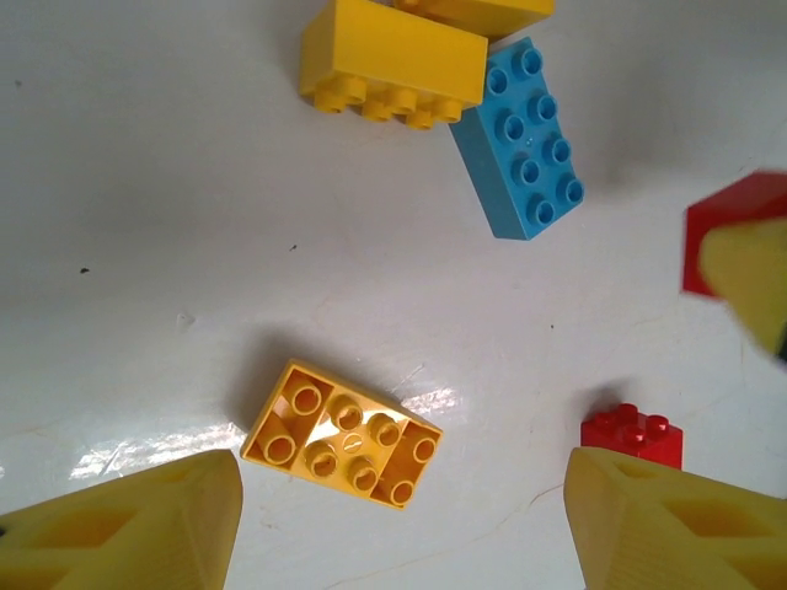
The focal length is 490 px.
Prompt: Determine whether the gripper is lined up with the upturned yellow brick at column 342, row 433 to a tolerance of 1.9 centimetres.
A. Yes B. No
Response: B.

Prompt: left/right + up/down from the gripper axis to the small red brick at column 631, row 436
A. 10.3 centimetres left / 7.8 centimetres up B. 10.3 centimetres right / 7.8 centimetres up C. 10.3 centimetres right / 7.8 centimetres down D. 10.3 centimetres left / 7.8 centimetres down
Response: C.

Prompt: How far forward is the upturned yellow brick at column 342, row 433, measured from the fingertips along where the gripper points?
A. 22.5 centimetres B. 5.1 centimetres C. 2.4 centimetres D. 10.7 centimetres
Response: B.

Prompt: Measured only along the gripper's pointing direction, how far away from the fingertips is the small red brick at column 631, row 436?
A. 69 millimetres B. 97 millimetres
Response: B.

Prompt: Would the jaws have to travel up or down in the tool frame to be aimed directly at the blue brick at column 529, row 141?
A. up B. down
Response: A.

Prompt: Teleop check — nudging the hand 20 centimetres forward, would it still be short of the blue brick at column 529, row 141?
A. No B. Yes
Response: A.

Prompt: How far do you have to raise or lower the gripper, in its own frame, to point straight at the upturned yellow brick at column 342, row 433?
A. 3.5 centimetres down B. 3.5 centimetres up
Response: A.

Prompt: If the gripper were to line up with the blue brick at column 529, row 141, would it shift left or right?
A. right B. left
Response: A.

